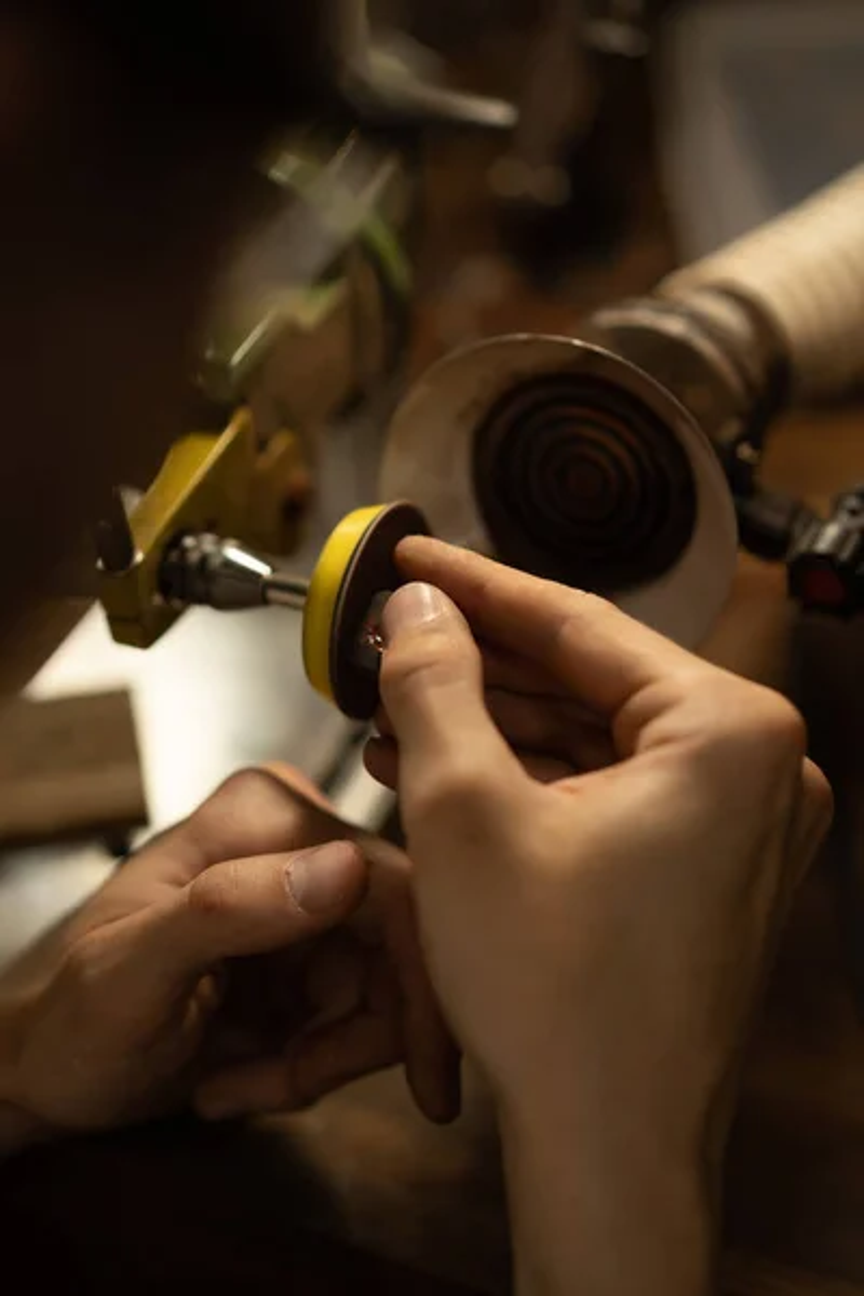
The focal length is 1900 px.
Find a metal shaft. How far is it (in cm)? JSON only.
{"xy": [225, 577], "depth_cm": 52.8}
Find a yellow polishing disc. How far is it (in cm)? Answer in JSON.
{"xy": [353, 603], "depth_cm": 50.0}
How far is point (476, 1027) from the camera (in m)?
0.43
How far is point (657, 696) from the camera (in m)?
0.45
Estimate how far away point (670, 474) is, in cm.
54.8
